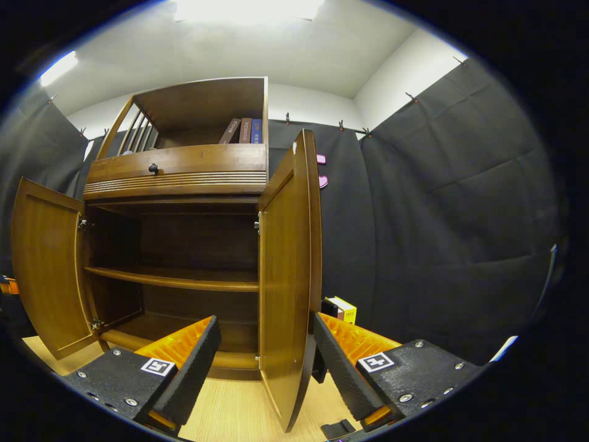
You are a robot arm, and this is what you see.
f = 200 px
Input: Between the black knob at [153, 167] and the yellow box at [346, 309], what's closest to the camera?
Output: That's the black knob.
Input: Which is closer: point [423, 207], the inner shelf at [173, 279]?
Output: The inner shelf at [173, 279], I think.
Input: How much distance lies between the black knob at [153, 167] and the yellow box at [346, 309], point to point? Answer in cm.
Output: Roughly 67.7cm.
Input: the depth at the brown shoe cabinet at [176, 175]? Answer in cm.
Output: Its depth is about 40.4cm.
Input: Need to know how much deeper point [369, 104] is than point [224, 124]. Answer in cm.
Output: It's 99.2cm farther away.
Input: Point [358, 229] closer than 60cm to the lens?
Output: No.
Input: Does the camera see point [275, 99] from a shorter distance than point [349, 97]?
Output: Yes.
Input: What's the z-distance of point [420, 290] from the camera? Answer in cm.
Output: 75.0cm or so.
